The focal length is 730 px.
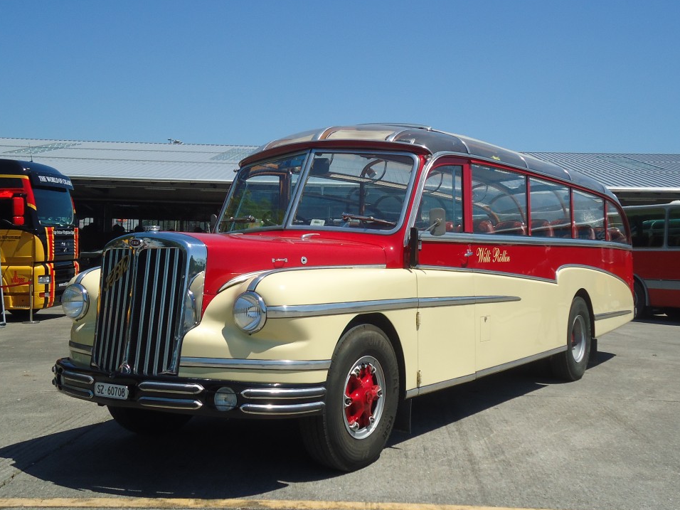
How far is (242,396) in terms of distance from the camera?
4257 millimetres

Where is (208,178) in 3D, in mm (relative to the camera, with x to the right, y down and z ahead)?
(-4543, -2624, 25218)

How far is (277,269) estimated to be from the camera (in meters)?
4.67

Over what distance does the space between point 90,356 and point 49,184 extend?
12.1 metres

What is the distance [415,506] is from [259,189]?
3162 millimetres

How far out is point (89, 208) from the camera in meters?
39.1

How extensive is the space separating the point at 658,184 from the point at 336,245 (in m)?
23.2

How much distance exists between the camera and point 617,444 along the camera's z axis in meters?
5.70

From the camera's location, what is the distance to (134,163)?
95.7 feet

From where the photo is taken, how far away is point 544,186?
8.26m

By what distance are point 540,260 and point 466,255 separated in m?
1.80

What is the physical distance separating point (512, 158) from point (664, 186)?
64.7 feet

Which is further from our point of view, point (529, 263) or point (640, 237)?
point (640, 237)

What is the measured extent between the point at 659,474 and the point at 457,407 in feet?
7.74

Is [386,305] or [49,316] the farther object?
[49,316]

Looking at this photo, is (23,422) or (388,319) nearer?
(388,319)

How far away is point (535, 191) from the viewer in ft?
26.2

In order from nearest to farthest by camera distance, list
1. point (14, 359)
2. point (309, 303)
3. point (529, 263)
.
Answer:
point (309, 303) < point (529, 263) < point (14, 359)

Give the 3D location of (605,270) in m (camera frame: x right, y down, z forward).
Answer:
(3.56, 0.21, 9.77)

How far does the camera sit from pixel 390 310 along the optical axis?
5.11 m

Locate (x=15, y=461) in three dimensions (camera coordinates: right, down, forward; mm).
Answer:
(-2229, 1420, 5112)

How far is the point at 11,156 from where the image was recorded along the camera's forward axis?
28517 millimetres

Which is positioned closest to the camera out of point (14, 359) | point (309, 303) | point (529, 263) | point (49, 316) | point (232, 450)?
point (309, 303)
